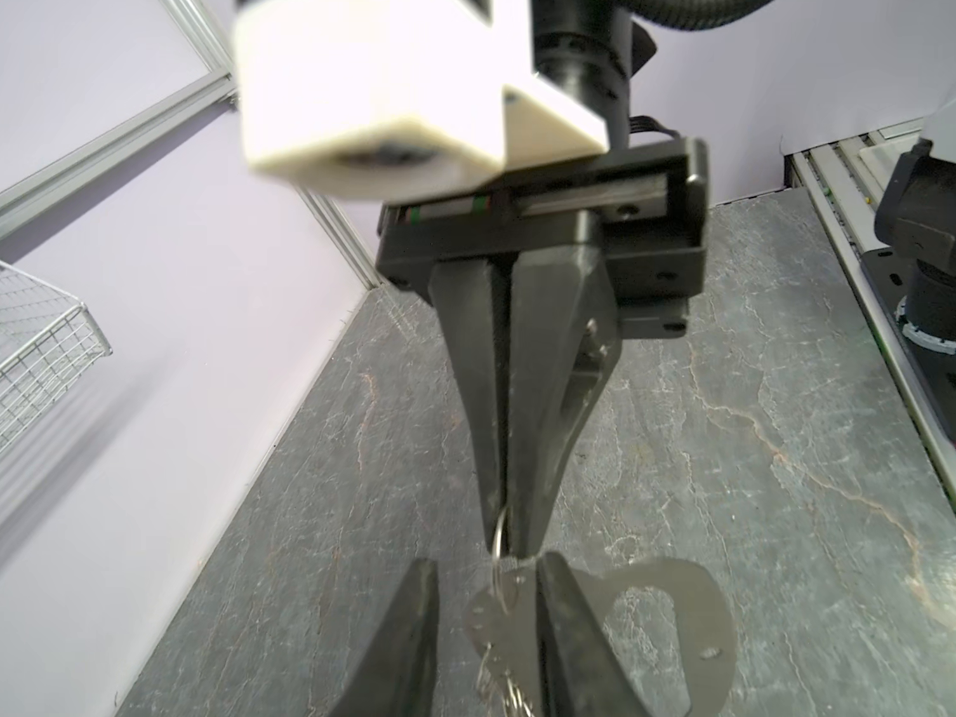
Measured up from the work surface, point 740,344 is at 0.0 inches.
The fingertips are 10.5 inches off the work surface.
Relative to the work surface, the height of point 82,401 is 8.1 inches.
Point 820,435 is 0.0 inches above the work surface.
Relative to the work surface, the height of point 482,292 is 11.5 inches.
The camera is 14.0 inches above the work surface.
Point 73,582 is 3.8 inches above the work surface.
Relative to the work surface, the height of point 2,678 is 3.8 inches.
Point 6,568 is 6.0 inches above the work surface.
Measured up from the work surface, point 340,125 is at 13.7 inches.
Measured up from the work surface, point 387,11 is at 14.0 inches.
